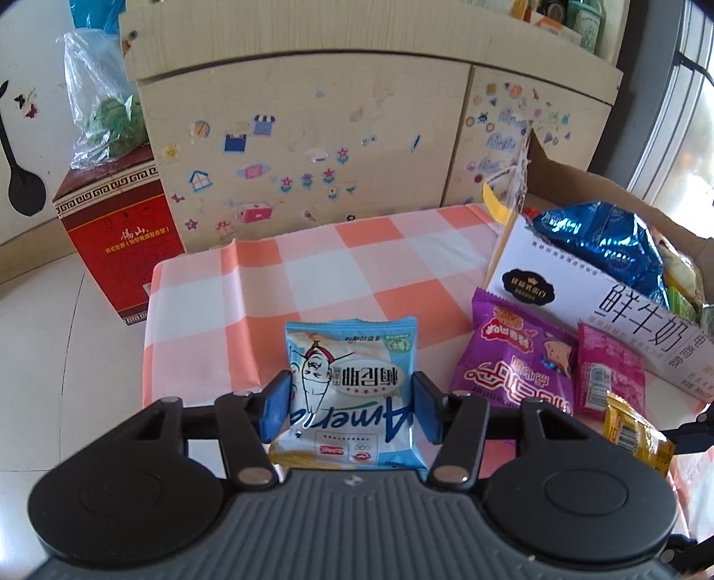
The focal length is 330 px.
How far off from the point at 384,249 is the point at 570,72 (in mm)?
302

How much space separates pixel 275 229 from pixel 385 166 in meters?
0.12

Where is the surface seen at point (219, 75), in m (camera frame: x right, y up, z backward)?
(-0.092, 0.154, -0.177)

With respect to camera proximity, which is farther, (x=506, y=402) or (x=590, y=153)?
(x=590, y=153)

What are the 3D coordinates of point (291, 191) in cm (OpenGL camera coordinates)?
(-5.3, 9.3, -27.2)

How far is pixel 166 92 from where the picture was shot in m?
0.17

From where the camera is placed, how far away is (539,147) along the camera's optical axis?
0.30m

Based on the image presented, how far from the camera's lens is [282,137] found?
23.3cm

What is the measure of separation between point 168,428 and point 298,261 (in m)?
0.20

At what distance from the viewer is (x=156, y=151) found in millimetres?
201

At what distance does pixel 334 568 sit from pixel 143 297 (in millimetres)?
590

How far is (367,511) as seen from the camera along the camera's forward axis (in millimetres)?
51

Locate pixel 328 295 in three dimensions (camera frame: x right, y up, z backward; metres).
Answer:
(-0.017, 0.003, -0.240)

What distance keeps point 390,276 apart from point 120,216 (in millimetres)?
397

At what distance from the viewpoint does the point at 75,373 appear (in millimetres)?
454

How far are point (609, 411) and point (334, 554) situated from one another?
0.16 metres

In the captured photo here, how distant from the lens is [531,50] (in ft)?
0.72

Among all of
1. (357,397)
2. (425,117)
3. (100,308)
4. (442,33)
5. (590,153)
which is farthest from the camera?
(100,308)

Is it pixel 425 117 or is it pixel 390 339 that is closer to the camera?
pixel 390 339

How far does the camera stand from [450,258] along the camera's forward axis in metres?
0.27

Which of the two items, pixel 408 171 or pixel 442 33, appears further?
pixel 408 171

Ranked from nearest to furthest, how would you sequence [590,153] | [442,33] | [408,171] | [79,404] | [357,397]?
[357,397] < [442,33] < [408,171] < [590,153] < [79,404]

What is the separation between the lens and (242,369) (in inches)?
7.45
